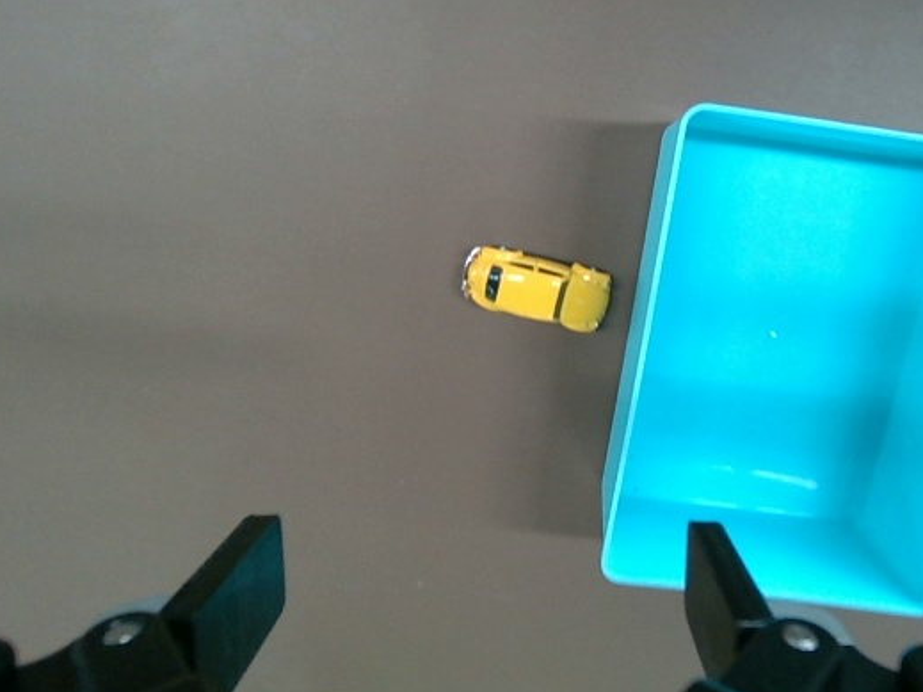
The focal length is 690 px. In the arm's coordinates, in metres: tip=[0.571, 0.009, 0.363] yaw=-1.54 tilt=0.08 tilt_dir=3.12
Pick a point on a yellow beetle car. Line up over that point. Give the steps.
Yellow beetle car: at (521, 283)
Going straight down, the gripper lands at: (517, 275)
Gap right in the image ≈ 0.003 m
Gap up in the image ≈ -0.006 m
Image right, in the arm's axes = (cos(yaw), sin(yaw)) = (cos(-1.54), sin(-1.54)) = (0.031, -1.000)
Image up, in the arm's axes = (-sin(yaw), cos(yaw)) = (1.000, 0.031)
Move = gap right × image right + gap up × image up = 0.003 × (0.031, -1.000) + (-0.006) × (1.000, 0.031) = (-0.006, -0.003) m
New position = tip + move = (0.571, 0.009) + (-0.006, -0.003) = (0.565, 0.006) m
Distance to move = √((-0.006)² + (-0.003)²) = 0.007 m
Lined up before the move (within 0.02 m)? 0.007 < 0.02, so yes
